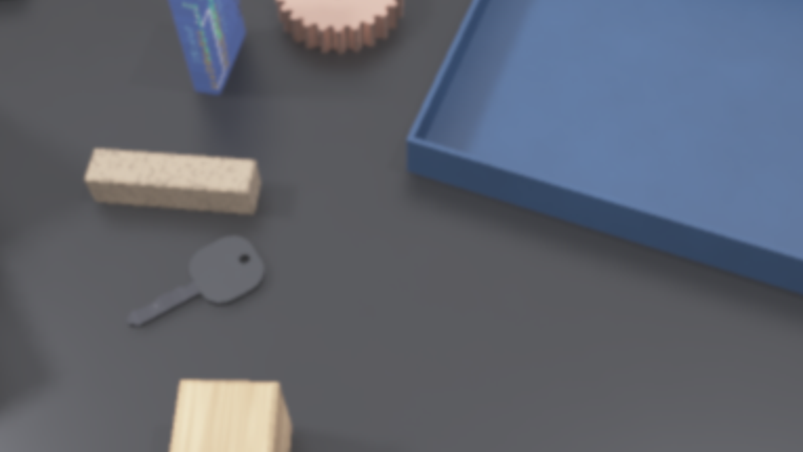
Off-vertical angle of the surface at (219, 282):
90°
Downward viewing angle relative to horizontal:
58°
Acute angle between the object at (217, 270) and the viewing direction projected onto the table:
57°
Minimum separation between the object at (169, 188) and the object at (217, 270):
0.011 metres
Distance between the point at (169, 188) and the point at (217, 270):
0.035 metres
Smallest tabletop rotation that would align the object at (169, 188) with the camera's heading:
84°
